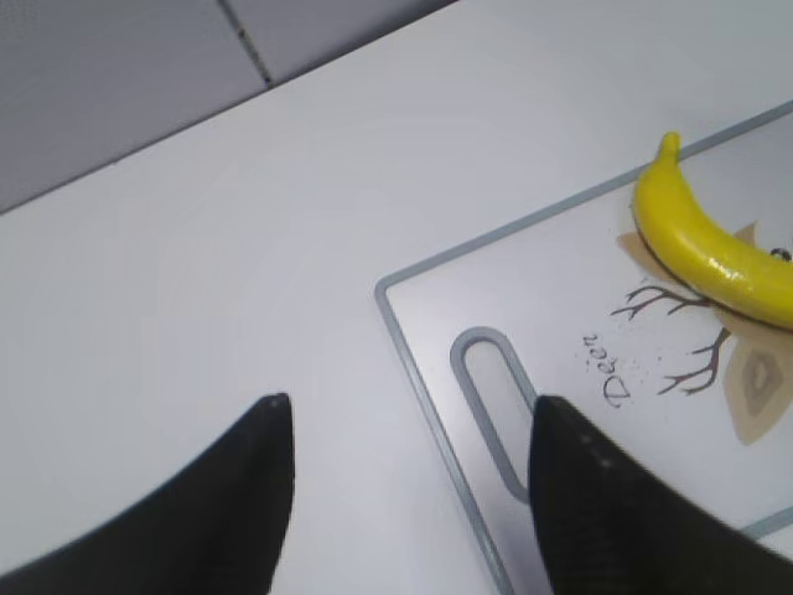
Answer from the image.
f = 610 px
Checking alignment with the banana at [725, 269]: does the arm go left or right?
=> Right.
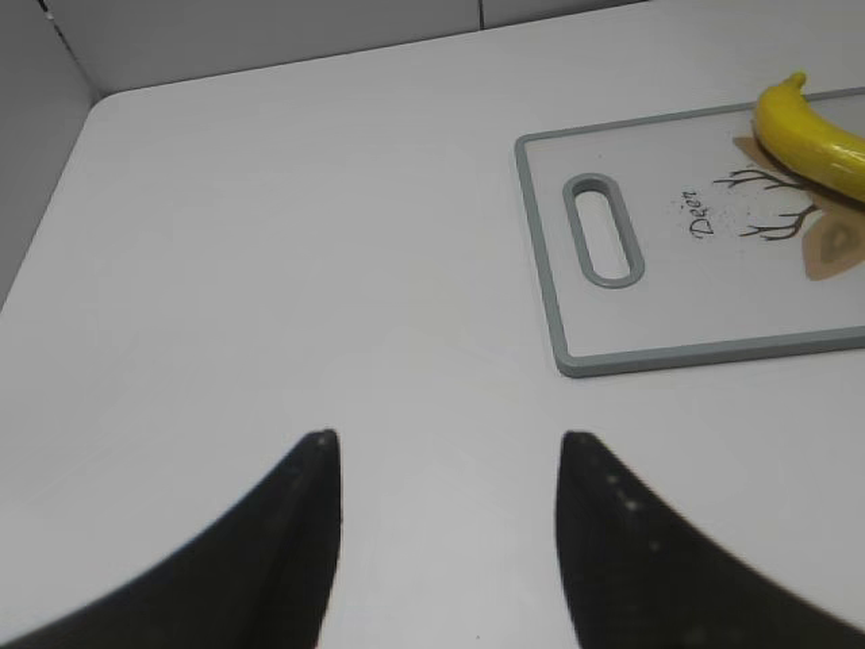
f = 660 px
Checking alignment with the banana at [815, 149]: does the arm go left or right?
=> Right.
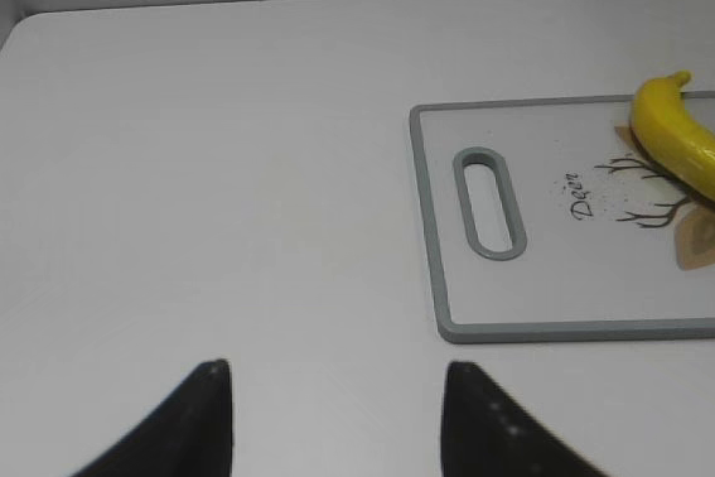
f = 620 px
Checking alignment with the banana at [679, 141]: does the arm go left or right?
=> Right.
